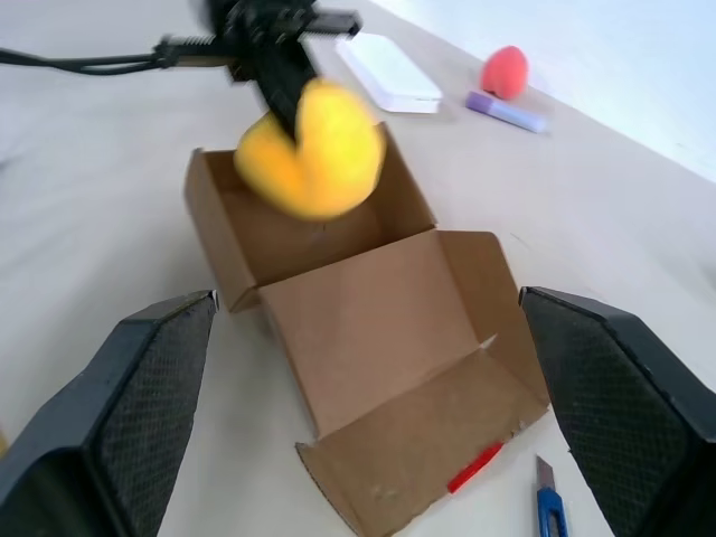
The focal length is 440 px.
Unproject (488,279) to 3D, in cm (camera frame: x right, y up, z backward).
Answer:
(8.7, -0.7, -28.1)

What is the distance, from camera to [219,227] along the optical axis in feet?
0.728

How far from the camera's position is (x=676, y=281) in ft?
1.417

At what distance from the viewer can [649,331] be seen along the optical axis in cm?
7.1

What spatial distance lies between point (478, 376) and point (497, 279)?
0.064 m

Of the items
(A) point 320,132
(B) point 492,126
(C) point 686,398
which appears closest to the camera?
(C) point 686,398

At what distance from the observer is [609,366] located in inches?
2.74

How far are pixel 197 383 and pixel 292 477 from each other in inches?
6.03

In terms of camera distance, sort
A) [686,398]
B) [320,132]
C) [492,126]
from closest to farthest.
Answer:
[686,398] → [320,132] → [492,126]

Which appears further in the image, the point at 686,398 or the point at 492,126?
the point at 492,126

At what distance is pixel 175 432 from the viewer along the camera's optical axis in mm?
78

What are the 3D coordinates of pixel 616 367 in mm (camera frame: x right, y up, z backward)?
(41, -15, -68)

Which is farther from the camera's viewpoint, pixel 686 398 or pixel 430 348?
pixel 430 348

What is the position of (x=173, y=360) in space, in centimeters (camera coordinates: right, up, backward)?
(-3.1, -1.6, -7.8)

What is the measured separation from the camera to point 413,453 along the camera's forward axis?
237 millimetres

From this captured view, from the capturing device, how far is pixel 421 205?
0.302 m

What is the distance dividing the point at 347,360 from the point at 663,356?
19.1 centimetres

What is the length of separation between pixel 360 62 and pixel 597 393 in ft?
1.914

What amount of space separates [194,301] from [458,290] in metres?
0.235

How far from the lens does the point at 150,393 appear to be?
0.067 metres

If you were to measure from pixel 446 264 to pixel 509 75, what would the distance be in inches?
18.49

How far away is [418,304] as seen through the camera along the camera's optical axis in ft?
0.931
